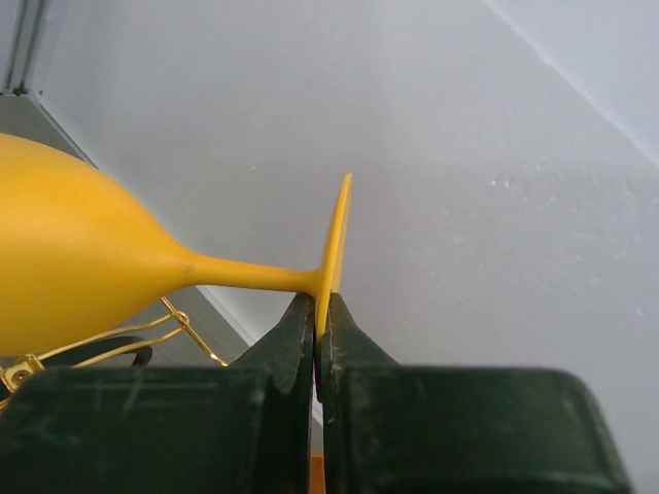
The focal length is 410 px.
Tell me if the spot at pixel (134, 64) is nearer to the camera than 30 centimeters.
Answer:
No.
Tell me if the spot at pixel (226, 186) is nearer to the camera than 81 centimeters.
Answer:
Yes.
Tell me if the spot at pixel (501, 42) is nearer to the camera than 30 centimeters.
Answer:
No.
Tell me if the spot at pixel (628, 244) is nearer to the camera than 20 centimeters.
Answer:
No.
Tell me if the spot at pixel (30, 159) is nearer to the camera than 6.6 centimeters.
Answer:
No.
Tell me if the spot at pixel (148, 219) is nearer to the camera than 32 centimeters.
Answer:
Yes.
